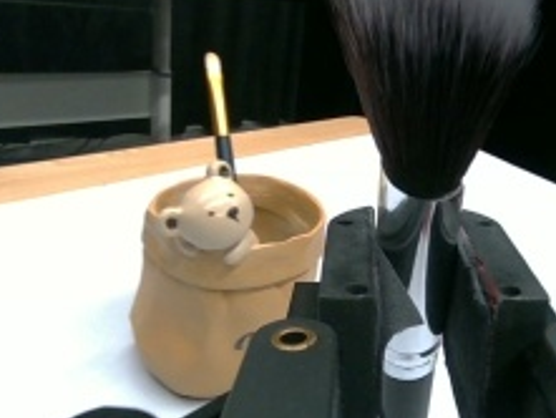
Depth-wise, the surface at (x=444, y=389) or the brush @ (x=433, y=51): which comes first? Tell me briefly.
Going with the brush @ (x=433, y=51).

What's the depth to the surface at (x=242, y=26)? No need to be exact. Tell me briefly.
224 centimetres.

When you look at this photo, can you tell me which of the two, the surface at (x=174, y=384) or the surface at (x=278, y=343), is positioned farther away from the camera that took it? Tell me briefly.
The surface at (x=174, y=384) sits farther back.

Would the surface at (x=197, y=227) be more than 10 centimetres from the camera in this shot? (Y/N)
Y

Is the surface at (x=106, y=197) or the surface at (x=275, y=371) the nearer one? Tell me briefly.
I'd say the surface at (x=275, y=371).

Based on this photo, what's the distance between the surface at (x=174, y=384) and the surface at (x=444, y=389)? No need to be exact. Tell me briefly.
Estimated: 13 centimetres.

